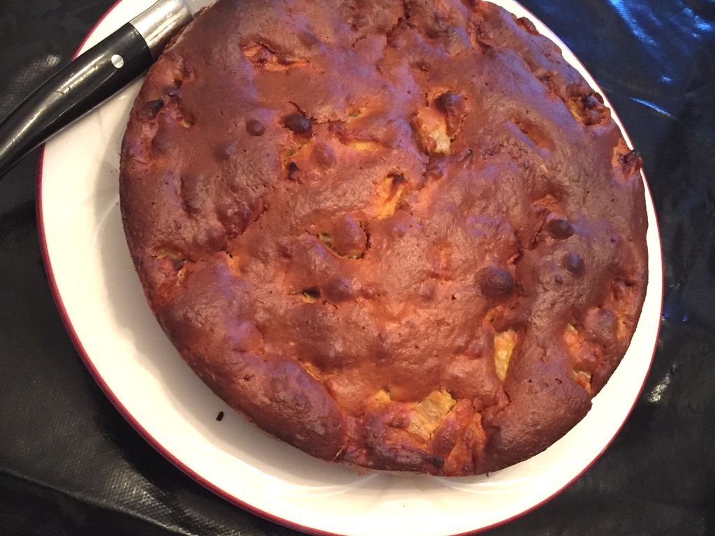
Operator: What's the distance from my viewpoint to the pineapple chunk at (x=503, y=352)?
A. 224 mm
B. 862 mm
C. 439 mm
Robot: C
